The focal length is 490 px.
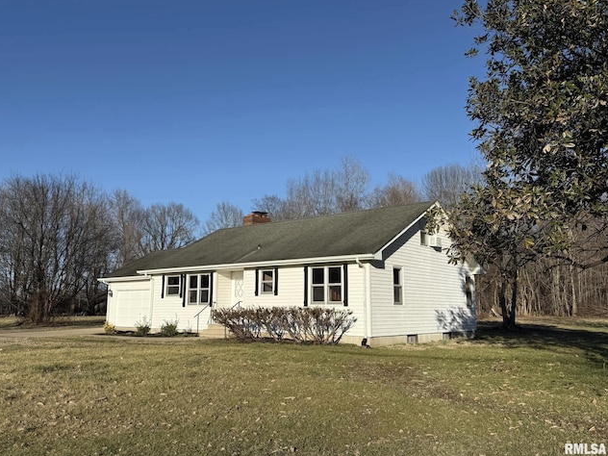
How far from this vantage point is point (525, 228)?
931 centimetres

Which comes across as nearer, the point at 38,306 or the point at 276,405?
the point at 276,405

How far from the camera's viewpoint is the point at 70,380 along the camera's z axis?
28.0 feet

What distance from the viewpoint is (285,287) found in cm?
1733

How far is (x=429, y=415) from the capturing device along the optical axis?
648 centimetres

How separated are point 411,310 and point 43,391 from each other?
1221cm

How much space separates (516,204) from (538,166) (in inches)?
68.0

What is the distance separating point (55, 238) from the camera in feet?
115

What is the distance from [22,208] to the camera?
34866 millimetres

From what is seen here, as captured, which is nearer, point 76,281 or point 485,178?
point 485,178

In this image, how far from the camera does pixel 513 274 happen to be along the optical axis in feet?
35.2

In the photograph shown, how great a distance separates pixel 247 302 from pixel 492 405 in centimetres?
1232

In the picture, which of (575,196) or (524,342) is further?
(524,342)

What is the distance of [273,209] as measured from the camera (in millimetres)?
49275

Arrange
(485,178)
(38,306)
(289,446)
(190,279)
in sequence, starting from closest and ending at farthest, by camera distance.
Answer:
(289,446) → (485,178) → (190,279) → (38,306)

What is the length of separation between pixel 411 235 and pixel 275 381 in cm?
1010

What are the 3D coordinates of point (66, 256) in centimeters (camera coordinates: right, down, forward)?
(-1718, 206, 3547)

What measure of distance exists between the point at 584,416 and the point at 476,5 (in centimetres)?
752

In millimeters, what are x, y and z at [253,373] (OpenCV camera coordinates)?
(-975, 2815, 9459)

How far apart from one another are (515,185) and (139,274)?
61.1 ft

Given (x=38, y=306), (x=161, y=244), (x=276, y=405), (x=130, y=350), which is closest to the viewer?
(x=276, y=405)

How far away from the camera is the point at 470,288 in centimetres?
2072

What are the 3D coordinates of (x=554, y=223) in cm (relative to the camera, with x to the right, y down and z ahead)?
(376, -6, 736)
